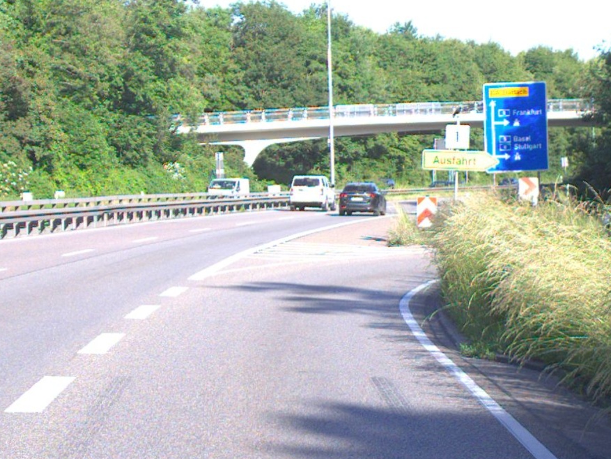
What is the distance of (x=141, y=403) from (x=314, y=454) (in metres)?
3.23

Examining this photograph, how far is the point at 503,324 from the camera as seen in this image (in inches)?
905

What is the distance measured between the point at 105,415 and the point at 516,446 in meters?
3.03

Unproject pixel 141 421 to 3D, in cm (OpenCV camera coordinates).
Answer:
(-106, 124, 1550)

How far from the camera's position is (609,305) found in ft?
50.5

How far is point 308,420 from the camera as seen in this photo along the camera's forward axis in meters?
15.6

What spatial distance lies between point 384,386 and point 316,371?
5.10 ft

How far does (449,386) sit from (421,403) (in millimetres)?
1414

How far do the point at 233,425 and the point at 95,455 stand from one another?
199cm

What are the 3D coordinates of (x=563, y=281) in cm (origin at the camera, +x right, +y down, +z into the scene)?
(197, 39, 1828)

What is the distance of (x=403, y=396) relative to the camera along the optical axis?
1751cm

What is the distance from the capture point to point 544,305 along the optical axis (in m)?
18.8

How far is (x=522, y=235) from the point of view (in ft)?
70.6

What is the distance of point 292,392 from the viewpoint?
58.3ft

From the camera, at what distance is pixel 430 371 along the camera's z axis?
19.7m

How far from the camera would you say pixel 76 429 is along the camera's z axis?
48.7 ft

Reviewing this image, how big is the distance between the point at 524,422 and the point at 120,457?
11.1 ft

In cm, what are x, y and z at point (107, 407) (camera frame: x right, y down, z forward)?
(-136, 121, 1638)
